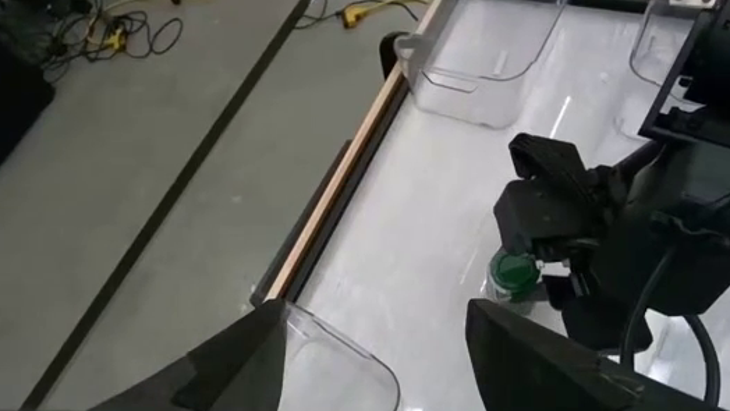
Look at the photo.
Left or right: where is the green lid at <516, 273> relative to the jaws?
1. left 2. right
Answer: 2
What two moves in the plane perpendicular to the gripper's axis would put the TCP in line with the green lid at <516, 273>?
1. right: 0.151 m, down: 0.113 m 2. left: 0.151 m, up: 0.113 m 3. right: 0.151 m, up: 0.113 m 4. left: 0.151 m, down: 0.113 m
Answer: 1
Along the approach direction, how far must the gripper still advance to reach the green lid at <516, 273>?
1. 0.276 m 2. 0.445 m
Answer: 1
